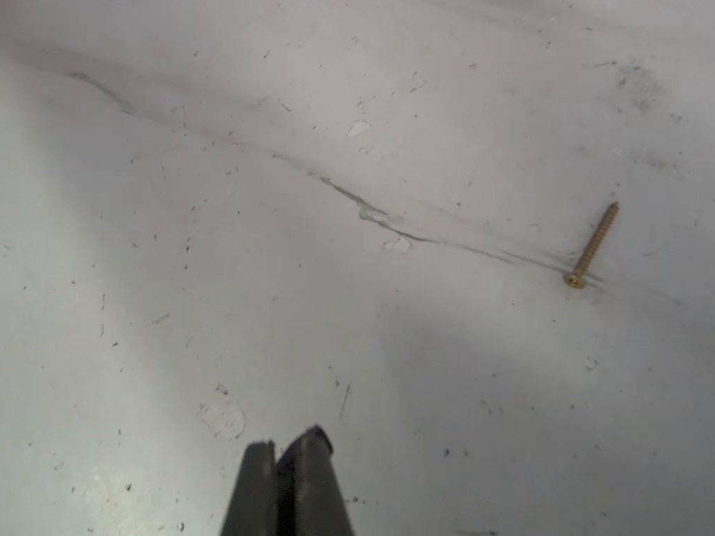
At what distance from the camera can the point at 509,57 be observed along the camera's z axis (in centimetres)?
22.6

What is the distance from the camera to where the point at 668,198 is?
20.7 cm

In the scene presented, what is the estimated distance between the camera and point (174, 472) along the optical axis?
0.179 metres

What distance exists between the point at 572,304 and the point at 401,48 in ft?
0.428

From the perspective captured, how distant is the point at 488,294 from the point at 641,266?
0.056m

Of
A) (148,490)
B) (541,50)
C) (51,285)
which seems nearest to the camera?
(148,490)

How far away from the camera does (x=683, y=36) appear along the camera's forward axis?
0.227 meters

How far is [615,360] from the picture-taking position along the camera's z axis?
19.0 centimetres

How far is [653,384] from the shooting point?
18.8 cm

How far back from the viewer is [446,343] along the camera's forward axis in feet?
0.629

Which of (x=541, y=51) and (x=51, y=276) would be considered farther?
(x=541, y=51)

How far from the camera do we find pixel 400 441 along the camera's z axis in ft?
0.599

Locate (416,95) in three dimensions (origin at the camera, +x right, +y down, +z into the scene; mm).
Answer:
(26, -76, 222)

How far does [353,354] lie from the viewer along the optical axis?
0.625ft

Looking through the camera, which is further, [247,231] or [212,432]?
[247,231]

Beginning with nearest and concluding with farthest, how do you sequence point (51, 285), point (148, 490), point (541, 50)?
point (148, 490)
point (51, 285)
point (541, 50)

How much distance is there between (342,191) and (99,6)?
185mm

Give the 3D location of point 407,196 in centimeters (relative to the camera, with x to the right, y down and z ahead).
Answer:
(2.0, -3.0, 20.8)

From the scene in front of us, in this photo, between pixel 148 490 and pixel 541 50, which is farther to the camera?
pixel 541 50

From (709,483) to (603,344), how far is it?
1.78 inches

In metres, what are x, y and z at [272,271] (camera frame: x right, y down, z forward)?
(-0.037, 0.001, 0.199)

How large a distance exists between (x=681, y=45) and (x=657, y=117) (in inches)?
1.53

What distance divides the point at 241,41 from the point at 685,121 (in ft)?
0.667
